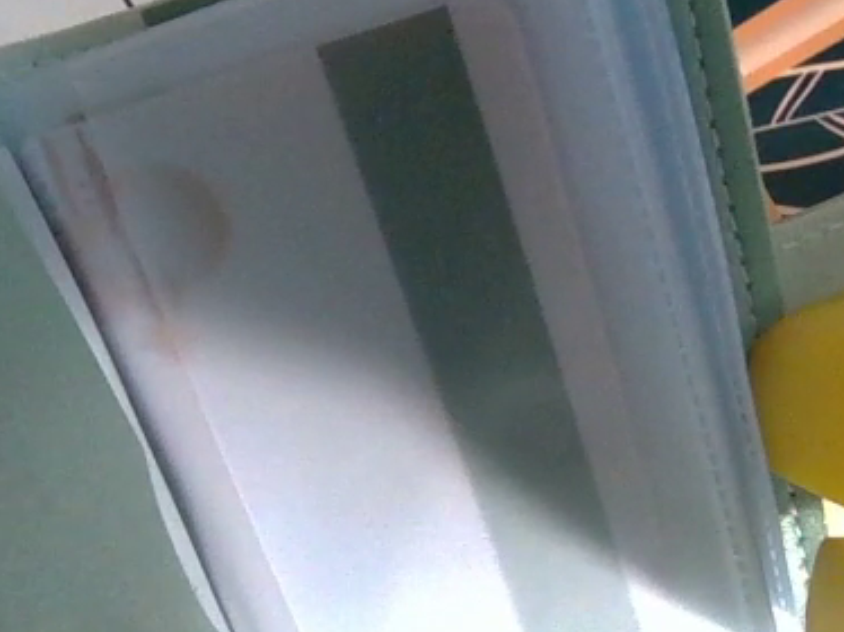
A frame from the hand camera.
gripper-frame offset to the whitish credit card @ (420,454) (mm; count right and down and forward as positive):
-5, -19, -3
